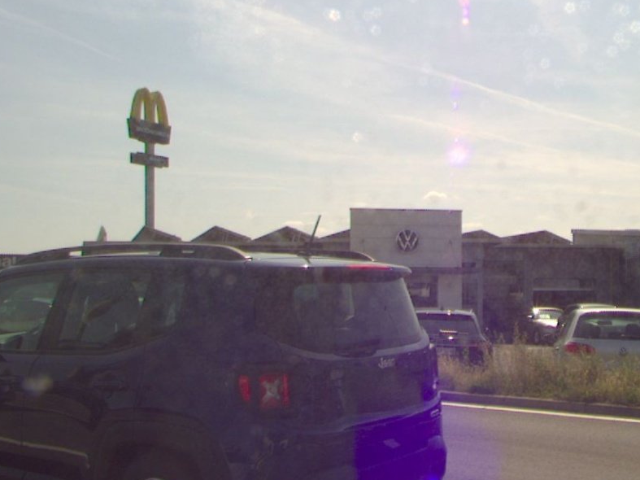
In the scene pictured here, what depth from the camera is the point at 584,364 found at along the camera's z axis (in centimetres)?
932

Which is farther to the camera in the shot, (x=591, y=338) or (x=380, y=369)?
(x=591, y=338)

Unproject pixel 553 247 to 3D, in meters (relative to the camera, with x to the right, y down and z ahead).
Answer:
(10.13, 0.30, 33.61)

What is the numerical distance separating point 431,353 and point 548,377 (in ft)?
18.7

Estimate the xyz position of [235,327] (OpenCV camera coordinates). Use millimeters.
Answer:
(-374, 384, 3729)

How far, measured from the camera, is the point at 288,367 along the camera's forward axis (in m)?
3.52

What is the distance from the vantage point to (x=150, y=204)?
51426 mm

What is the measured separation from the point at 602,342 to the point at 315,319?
25.7 feet

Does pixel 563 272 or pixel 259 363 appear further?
pixel 563 272

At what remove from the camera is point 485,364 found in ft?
34.7

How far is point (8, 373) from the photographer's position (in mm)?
4629

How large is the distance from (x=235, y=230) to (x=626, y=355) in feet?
86.4

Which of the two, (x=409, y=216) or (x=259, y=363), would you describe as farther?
(x=409, y=216)

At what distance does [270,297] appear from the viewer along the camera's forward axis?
12.1ft

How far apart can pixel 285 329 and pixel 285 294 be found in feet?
0.54

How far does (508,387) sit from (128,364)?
633cm

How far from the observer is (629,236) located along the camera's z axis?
108ft

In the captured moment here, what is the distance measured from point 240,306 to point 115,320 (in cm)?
137

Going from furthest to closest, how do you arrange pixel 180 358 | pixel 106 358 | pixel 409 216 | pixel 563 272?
1. pixel 563 272
2. pixel 409 216
3. pixel 106 358
4. pixel 180 358

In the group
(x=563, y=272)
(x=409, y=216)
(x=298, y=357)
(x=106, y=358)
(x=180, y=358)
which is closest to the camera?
(x=298, y=357)

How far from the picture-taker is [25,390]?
4.56 m

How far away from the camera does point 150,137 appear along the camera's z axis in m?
51.5

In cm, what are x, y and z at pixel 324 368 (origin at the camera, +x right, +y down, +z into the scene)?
(2, 55, 352)
